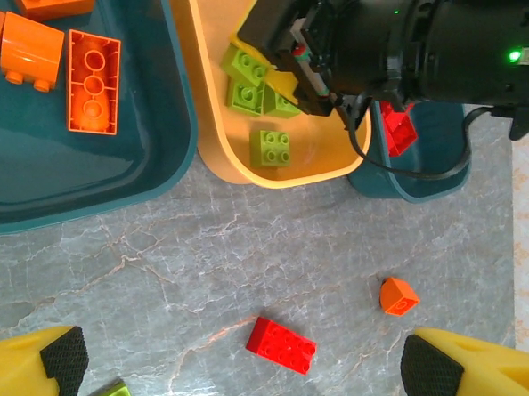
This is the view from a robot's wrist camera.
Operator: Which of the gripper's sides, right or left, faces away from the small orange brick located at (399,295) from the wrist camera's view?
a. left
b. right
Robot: a
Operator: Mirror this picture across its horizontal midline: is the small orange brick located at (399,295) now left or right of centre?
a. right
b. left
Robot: a
